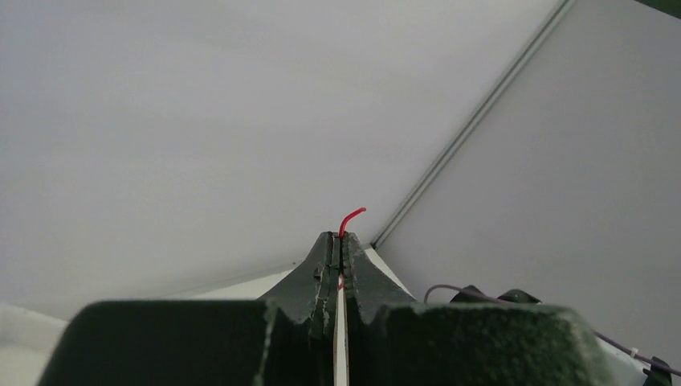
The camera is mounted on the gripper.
**How far does the camera sit from the point at 279,47? Answer in a sentence.**
From where the picture was taken, the point at 279,47 is about 45.7 centimeters away.

**Please tell me the depth of the point at 291,170 as seen from the camera. Answer in a sentence.**
The camera is separated from the point at 291,170 by 65.9 centimeters.

**Which is the closer of the two, the point at 157,200 or the point at 568,82? Answer in a sentence.**
Measured from the camera, the closer of the point at 157,200 and the point at 568,82 is the point at 157,200.

**Is the point at 87,39 further back in the scene than the point at 618,106? Return a boolean.**
False

**In this picture, how far from the camera is the point at 575,107? Answer in a sentence.**
From the lens, the point at 575,107 is about 78.9 centimeters away.

**Could you work out the distance between the point at 87,39 and the point at 568,82? Answer in a sentence.**
The point at 87,39 and the point at 568,82 sit about 89.8 centimeters from each other.

